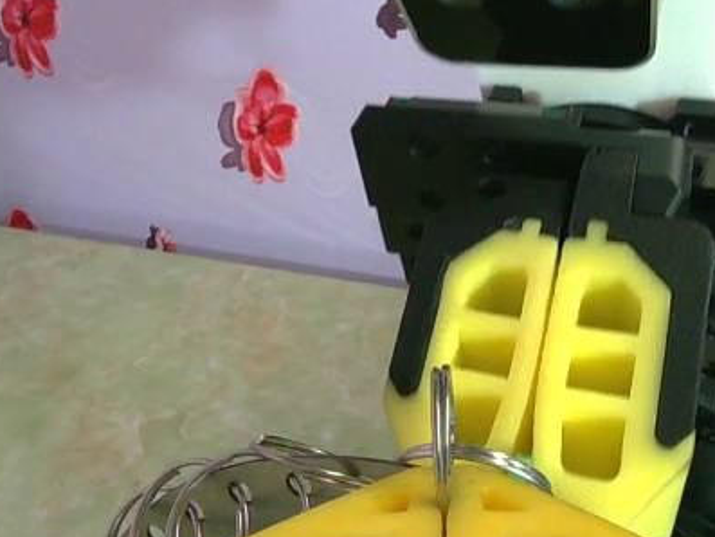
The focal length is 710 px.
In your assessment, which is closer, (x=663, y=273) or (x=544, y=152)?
(x=663, y=273)

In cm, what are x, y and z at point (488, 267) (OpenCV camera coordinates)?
(2.4, 0.0, 12.8)

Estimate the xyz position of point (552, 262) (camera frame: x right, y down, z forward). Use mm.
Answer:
(35, -1, 124)

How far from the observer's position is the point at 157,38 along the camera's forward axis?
0.75 meters

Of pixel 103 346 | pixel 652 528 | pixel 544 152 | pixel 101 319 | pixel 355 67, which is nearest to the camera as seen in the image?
pixel 652 528

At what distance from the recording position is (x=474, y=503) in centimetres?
8.0

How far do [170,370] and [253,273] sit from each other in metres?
0.20

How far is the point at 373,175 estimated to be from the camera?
0.524ft

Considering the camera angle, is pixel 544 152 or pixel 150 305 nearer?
pixel 544 152

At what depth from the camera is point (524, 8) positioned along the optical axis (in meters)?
0.11

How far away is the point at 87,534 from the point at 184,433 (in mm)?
97

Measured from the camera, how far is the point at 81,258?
73.9 cm

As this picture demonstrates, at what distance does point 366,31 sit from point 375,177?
57.1 centimetres

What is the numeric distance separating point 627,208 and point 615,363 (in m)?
0.03

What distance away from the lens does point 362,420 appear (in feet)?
1.65

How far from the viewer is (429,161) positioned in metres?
0.15

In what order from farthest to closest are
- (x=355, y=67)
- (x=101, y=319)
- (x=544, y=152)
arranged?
(x=355, y=67)
(x=101, y=319)
(x=544, y=152)

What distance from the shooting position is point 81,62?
779mm

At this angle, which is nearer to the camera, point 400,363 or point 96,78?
point 400,363

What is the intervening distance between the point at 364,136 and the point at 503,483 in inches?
3.49

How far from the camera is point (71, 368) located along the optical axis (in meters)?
0.55

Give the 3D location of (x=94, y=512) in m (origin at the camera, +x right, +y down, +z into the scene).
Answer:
(-0.143, 0.134, 0.411)

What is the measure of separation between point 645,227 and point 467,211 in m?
0.03
